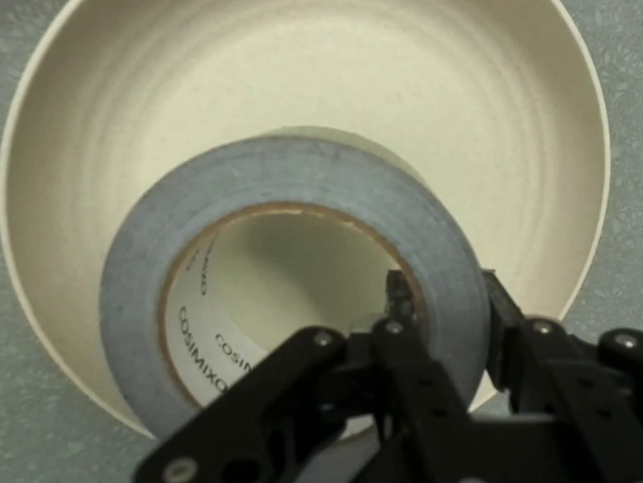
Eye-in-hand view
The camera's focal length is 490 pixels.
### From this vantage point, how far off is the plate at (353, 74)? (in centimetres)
~21.1 cm

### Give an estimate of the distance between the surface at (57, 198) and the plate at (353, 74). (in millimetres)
~130 mm

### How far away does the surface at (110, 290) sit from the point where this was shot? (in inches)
~5.9 in

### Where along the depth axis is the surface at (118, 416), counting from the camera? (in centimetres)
~21.9 cm

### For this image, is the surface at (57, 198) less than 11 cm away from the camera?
no

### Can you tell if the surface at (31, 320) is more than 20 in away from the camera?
no

